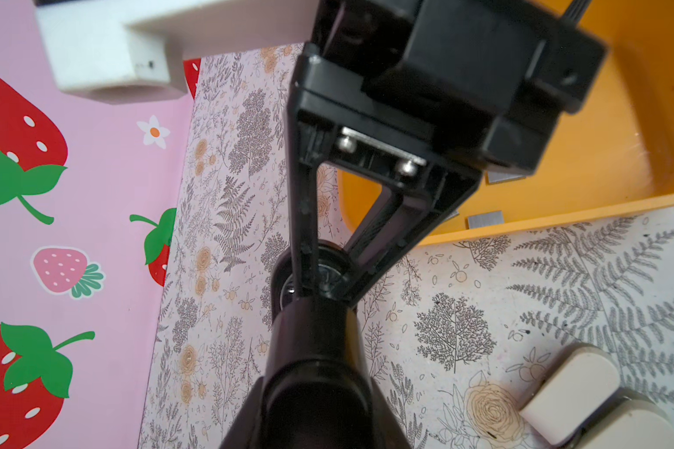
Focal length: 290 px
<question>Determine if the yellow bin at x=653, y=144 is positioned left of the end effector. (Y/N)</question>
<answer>N</answer>
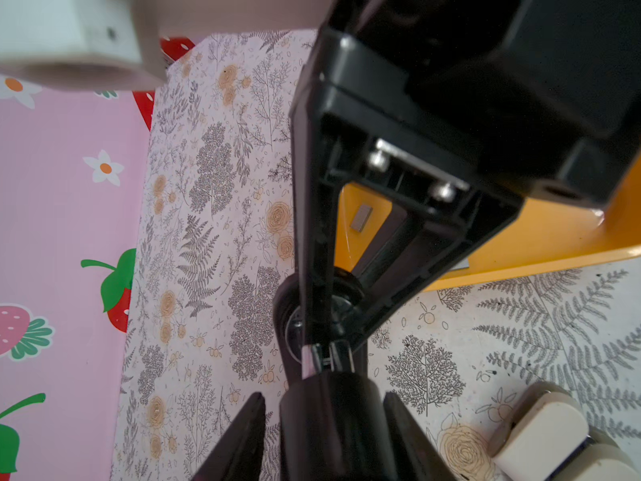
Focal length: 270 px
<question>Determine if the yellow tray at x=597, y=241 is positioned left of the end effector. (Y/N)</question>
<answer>N</answer>
